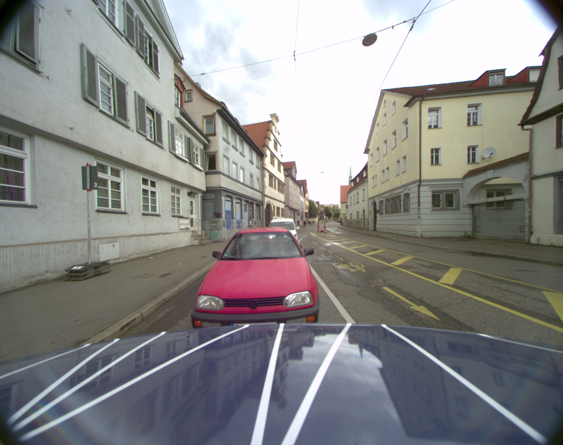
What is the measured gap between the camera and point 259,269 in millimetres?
3076

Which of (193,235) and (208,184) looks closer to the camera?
(193,235)

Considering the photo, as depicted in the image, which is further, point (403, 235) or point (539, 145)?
point (403, 235)

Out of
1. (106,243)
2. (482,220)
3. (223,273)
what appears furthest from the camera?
(482,220)

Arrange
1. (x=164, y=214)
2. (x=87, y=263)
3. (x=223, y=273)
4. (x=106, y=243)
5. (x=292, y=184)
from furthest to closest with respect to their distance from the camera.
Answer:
(x=292, y=184) → (x=164, y=214) → (x=106, y=243) → (x=87, y=263) → (x=223, y=273)

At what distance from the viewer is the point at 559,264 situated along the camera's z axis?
268 inches

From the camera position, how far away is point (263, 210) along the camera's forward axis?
78.6ft

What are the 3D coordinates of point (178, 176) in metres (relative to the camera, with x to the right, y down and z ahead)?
(-5.46, -2.52, 10.37)

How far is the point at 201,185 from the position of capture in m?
13.2

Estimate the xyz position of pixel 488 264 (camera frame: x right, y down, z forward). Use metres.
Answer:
(7.51, 1.46, 7.21)

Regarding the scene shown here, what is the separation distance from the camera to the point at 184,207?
37.4ft

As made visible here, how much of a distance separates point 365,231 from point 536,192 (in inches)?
612

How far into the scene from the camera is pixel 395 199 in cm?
1983

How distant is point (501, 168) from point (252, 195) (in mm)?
18596

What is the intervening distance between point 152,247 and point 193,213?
4.64 m

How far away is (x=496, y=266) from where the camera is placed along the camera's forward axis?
6974 millimetres

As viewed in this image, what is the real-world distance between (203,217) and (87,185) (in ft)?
30.8

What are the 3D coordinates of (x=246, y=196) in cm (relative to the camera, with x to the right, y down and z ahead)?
(-341, -261, 1847)

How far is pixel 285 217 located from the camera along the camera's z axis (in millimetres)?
34321

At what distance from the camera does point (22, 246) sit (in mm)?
4356

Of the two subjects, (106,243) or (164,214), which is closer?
(106,243)

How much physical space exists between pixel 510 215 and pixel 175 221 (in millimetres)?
23116

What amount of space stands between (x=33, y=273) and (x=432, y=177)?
821 inches
